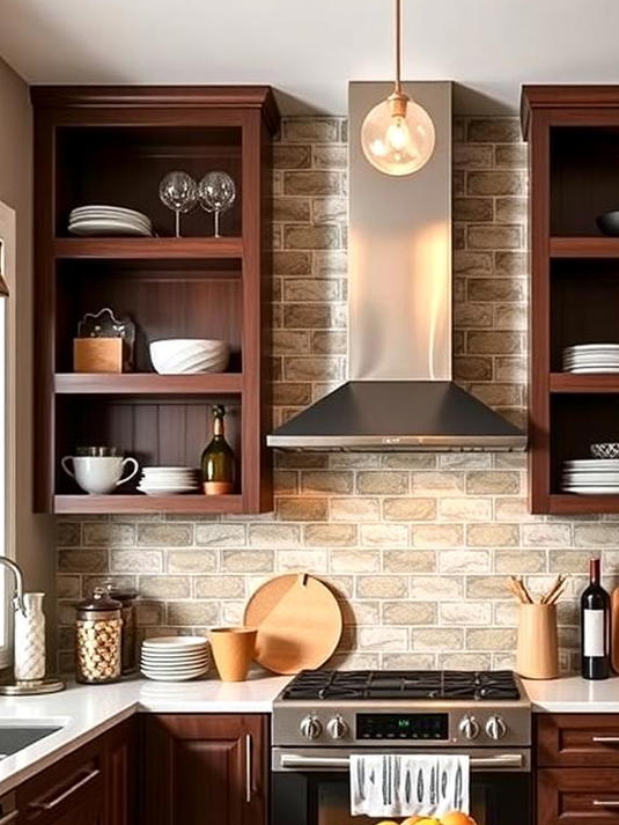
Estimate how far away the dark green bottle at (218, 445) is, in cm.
410.2
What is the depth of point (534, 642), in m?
4.07
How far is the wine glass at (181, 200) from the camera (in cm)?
407.8
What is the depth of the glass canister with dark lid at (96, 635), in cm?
400.4
